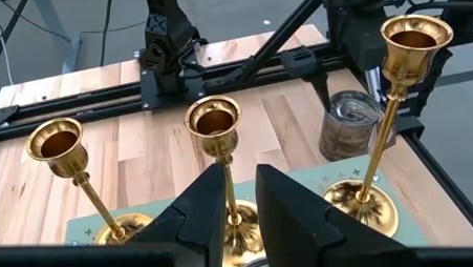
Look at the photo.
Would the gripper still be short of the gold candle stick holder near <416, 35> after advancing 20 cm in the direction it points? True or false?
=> False.
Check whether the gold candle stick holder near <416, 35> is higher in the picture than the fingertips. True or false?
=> True.
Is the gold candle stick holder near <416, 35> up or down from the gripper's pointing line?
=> up
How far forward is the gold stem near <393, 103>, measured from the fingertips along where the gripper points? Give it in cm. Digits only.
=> 10.1
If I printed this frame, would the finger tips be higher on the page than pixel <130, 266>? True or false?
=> True.
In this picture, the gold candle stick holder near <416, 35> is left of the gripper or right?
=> right
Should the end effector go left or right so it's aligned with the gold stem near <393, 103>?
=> right
